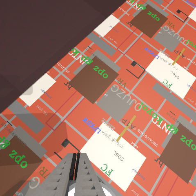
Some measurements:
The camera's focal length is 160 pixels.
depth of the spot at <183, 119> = 29.7 centimeters
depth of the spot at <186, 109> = 30.6 centimeters
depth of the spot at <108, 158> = 25.1 centimeters
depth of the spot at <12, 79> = 109.5 centimeters
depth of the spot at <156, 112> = 29.2 centimeters
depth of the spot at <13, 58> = 114.7 centimeters
